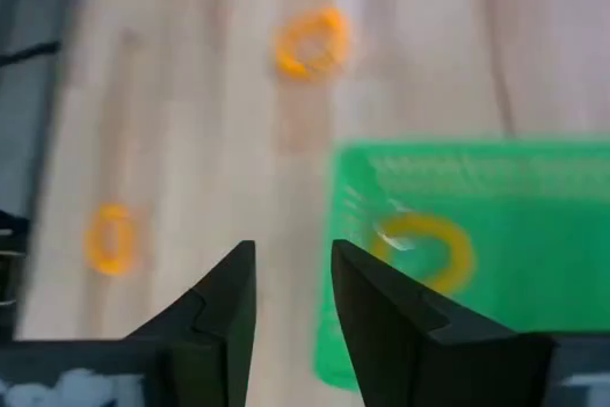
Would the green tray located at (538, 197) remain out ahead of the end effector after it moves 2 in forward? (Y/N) Y
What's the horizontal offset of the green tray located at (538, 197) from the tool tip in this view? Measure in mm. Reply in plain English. Lining my fingers up with the green tray located at (538, 197) takes a sideways move of 129 mm to the right.
